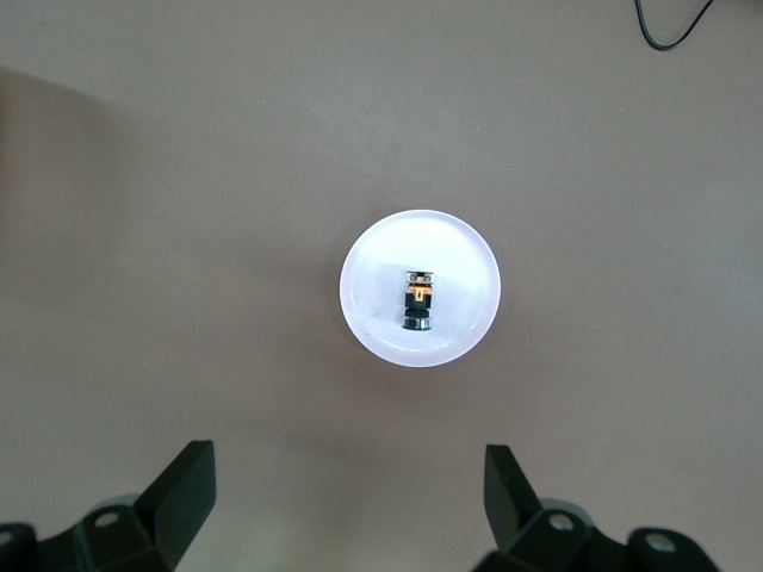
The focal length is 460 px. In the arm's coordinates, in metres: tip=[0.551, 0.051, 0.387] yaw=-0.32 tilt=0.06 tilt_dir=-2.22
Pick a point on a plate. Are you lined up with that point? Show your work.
Plate: at (368, 297)
Spot straight below the gripper: (378, 283)
Error right in the picture ≈ -0.011 m
Error up in the picture ≈ -0.016 m
Picture right, in the arm's axes = (cos(yaw), sin(yaw)) = (cos(-0.32), sin(-0.32)) = (0.949, -0.315)
Picture up, in the arm's axes = (-sin(yaw), cos(yaw)) = (0.315, 0.949)
Move = error right × picture right + error up × picture up = -0.011 × (0.949, -0.315) + (-0.016) × (0.315, 0.949) = (-0.015, -0.012) m
Goal = tip + move = (0.551, 0.051) + (-0.015, -0.012) = (0.536, 0.039) m
Distance to move = √((-0.015)² + (-0.012)²) = 0.019 m
Lined up (within 0.02 m)? 0.019 < 0.02, so yes
